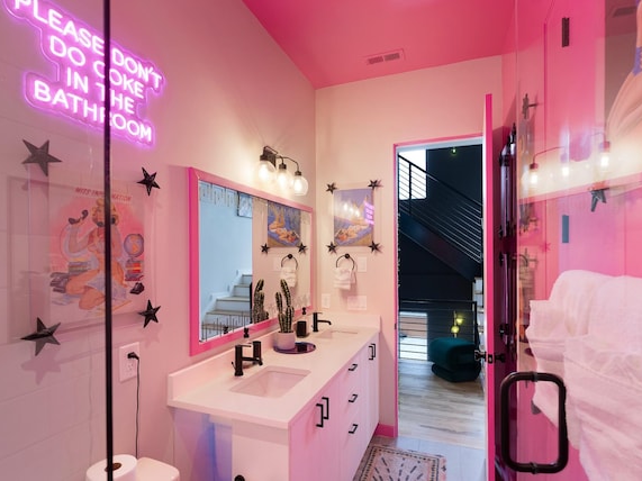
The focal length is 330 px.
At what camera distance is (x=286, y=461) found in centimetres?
124

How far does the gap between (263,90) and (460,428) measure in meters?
3.09

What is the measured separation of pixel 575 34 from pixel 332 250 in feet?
7.22

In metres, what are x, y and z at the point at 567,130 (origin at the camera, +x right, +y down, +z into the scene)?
(0.72, -0.32, 0.99)

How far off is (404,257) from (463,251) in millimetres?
1282

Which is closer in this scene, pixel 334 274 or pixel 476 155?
pixel 334 274

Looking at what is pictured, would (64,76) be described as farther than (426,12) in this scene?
No

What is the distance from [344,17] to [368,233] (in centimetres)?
157

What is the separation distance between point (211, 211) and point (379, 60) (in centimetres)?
185

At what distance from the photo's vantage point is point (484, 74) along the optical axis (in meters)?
2.61

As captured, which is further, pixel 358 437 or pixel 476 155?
pixel 476 155

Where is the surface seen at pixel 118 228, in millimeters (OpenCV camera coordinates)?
(-754, -43, 1211)

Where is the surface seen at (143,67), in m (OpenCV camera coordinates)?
(-0.72, -0.70, 1.33)

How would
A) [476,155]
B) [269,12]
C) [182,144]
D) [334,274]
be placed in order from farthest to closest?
[476,155] → [334,274] → [269,12] → [182,144]

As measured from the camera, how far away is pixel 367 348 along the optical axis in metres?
2.40

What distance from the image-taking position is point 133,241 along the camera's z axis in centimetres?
127

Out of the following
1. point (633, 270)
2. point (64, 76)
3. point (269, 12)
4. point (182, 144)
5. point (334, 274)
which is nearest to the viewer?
point (633, 270)

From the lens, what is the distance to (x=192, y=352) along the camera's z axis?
1.53 metres

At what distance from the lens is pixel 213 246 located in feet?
5.60

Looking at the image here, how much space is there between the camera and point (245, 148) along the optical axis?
1998mm

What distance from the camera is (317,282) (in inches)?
117

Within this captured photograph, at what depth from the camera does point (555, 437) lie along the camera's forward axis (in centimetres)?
94

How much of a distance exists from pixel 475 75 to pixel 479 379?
3188 mm
